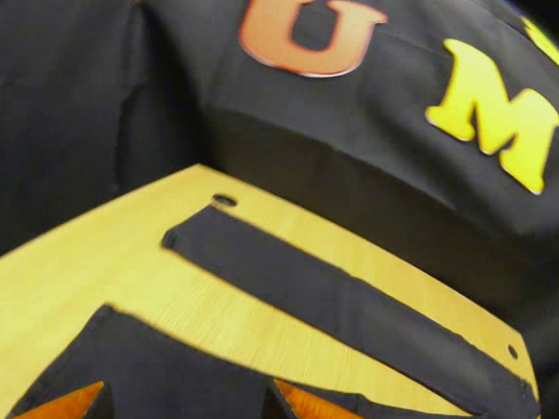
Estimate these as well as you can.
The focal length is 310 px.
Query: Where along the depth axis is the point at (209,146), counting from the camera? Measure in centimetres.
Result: 71.2 centimetres.
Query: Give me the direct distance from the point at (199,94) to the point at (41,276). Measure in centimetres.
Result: 56.3 centimetres.
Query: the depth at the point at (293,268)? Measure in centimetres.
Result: 45.1 centimetres.
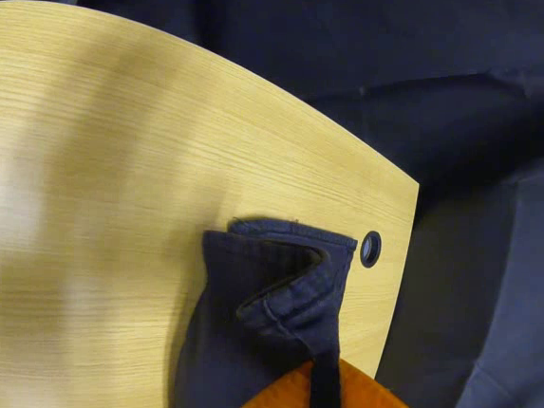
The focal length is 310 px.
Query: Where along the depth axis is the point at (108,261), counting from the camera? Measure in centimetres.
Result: 18.4 centimetres.
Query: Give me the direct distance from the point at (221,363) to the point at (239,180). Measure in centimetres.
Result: 16.4 centimetres.
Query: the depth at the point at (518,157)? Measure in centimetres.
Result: 38.1 centimetres.
